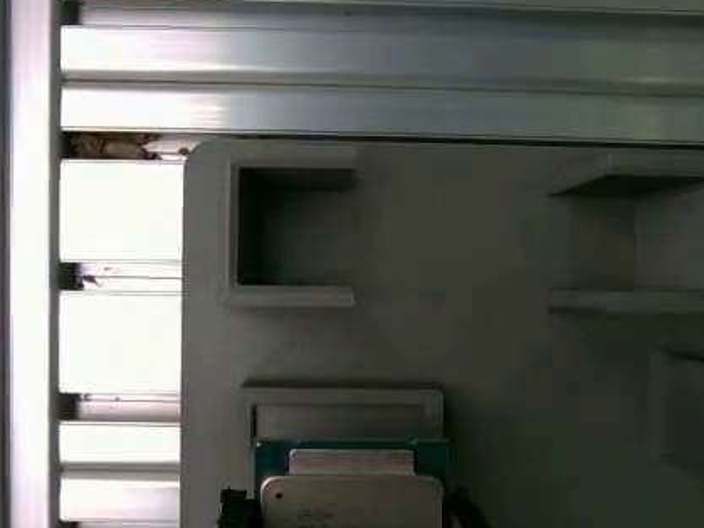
Where along the depth axis is the point at (372, 158), counting from the camera?
Answer:
Approx. 19.8 centimetres.
How far would I have to move to get from the point at (447, 337) to the point at (380, 22) in a straight line?
Answer:
Approx. 9.7 centimetres.
If I'm looking through this camera, how far away is the point at (131, 342)?
Answer:
Approx. 19.7 centimetres.
How far back from the lens is the point at (447, 337)?
Answer:
Approx. 19.8 centimetres.
